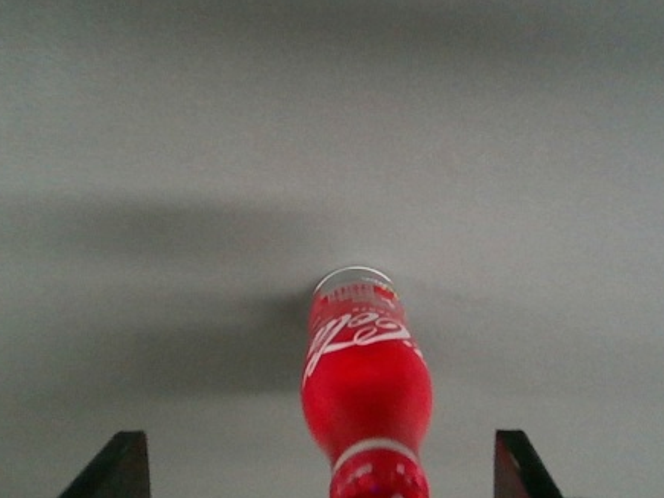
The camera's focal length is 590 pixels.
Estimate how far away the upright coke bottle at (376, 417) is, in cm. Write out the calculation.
Physical size ~ 4.2 cm
Edge pixels: (304, 417), (429, 417)
Apparent size = 429 - 304 = 125 px
Depth = focal length * physical size / apparent size = 590 * 4.2 / 125 = 19.8 cm
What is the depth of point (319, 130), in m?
0.300
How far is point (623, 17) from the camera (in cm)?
29.7
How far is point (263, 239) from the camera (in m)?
0.308
